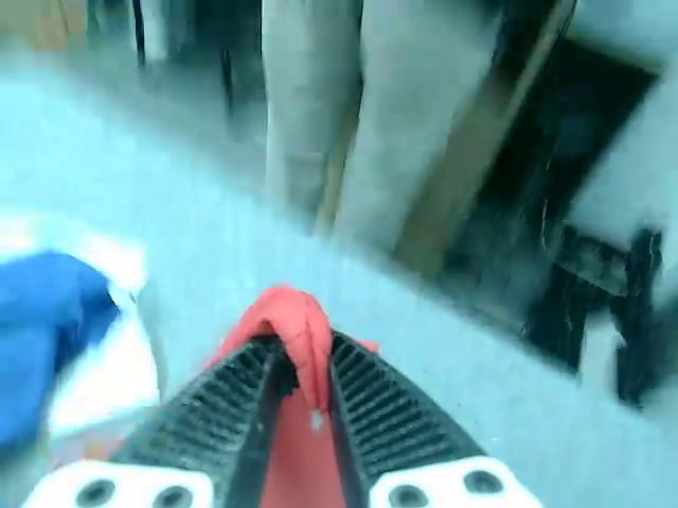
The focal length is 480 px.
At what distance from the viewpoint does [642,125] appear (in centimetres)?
114.0

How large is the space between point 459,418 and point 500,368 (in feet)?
0.226

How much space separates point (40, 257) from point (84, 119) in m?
0.239

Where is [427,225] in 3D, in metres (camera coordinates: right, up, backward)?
(0.240, 0.055, -1.227)

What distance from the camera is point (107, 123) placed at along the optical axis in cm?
59.4

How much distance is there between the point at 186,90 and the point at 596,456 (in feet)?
6.109

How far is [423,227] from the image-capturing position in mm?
1237

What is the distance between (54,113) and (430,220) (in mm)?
859

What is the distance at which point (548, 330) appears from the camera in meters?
1.205

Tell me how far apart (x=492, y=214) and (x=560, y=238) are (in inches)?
9.12

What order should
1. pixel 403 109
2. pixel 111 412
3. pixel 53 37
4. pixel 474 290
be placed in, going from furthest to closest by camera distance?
pixel 53 37 > pixel 474 290 > pixel 403 109 > pixel 111 412

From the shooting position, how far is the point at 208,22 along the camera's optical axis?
205.2 cm

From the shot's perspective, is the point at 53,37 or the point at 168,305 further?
the point at 53,37

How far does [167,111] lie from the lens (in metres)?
1.799

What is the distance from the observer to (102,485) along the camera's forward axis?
73 mm

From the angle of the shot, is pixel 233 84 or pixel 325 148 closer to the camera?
pixel 325 148

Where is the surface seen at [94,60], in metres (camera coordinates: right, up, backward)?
(-0.951, 0.744, -1.924)

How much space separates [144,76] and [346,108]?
136.0cm

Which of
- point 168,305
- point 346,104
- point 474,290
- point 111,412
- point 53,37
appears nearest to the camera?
point 111,412

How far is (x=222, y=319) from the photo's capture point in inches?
17.64

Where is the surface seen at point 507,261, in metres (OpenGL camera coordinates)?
(0.532, -0.044, -1.471)

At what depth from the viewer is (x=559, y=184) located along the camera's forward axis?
136.1cm

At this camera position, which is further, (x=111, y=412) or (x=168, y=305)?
(x=168, y=305)
